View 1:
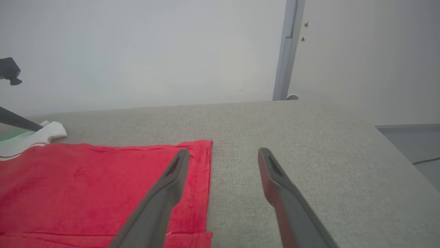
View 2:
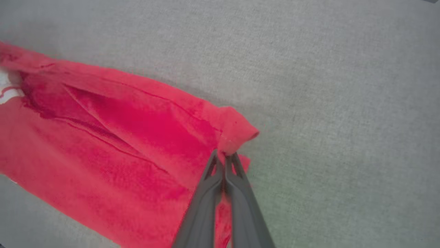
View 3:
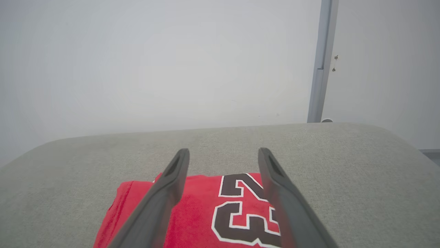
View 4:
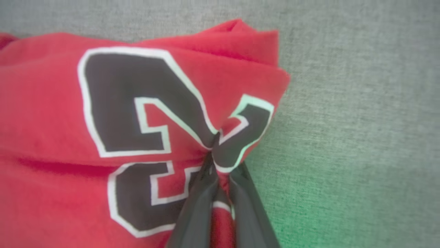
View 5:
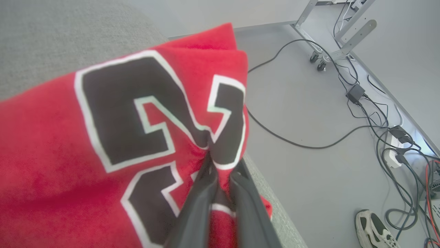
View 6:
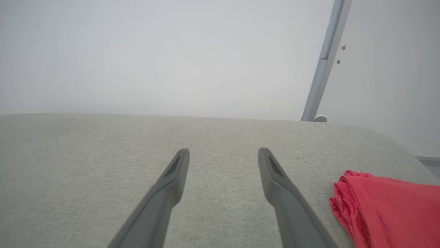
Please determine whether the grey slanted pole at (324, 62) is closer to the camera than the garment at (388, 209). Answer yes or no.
no
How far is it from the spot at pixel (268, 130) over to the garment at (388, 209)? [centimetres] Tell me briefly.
Somewhere around 20.2 centimeters.
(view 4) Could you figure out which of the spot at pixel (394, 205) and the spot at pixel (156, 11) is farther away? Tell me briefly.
Farther: the spot at pixel (156, 11)
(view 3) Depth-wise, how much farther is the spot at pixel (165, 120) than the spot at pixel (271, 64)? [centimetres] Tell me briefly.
It's 10.8 centimeters deeper.
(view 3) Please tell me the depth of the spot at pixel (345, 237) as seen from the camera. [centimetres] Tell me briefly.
The depth is 18.5 centimeters.
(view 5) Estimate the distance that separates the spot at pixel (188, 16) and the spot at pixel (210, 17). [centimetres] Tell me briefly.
My estimate is 8.4 centimeters.
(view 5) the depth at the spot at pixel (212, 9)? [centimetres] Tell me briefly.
I'd estimate 54.8 centimeters.
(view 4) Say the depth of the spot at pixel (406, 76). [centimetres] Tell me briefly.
The depth is 8.4 centimeters.
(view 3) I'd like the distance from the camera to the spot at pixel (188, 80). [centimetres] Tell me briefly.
The depth is 58.3 centimeters.
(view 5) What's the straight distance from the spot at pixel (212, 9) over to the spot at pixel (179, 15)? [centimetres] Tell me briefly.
Roughly 11.7 centimeters in a straight line.
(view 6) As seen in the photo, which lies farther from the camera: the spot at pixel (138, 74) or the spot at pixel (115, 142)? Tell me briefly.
The spot at pixel (138, 74) is further away.
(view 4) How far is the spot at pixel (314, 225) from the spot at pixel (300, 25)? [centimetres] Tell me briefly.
Around 11.0 centimeters.
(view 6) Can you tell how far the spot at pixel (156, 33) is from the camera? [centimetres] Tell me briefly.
45.7 centimeters, roughly.
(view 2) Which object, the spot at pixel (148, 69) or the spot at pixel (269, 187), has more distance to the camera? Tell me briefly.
The spot at pixel (148, 69) lies farther out.
